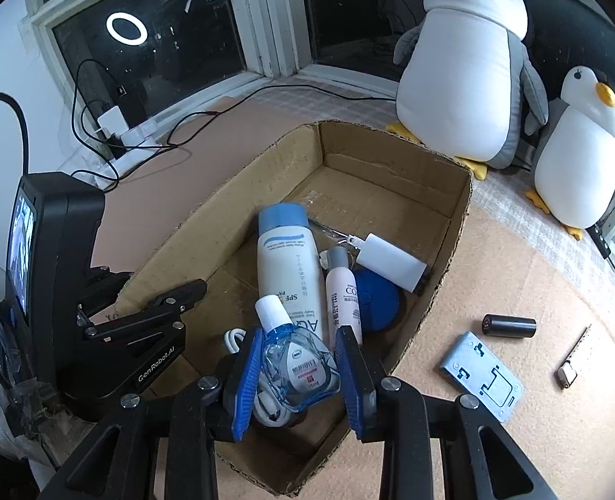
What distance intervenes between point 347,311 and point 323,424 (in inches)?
3.05

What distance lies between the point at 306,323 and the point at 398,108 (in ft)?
1.033

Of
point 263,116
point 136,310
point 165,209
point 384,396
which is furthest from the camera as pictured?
point 263,116

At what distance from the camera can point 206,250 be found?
0.209 meters

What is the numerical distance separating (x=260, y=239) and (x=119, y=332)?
5.02 inches

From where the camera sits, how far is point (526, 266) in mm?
199

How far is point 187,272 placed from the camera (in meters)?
0.200

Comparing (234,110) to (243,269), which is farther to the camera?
(234,110)

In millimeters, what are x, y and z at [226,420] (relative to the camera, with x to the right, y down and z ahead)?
(-23, 49, 62)

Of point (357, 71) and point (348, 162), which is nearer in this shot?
point (348, 162)

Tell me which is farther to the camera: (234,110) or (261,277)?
(234,110)

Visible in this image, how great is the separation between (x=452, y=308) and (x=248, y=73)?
24.37 inches

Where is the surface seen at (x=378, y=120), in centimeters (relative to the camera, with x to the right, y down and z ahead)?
(10.9, -20.1, 36.5)

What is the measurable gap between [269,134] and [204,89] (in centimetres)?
27.1

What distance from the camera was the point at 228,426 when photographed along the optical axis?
0.060 metres

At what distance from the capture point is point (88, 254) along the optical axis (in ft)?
0.256

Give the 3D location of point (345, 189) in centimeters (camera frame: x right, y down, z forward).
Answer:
(3.9, -6.1, 26.4)

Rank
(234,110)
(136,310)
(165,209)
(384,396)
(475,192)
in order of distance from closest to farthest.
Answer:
(384,396), (136,310), (475,192), (165,209), (234,110)

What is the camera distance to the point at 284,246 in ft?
0.642

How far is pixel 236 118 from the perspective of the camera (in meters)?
0.406

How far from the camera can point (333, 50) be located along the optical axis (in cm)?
45.7

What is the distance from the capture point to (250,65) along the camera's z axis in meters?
0.506

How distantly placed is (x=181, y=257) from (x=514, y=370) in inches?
11.19
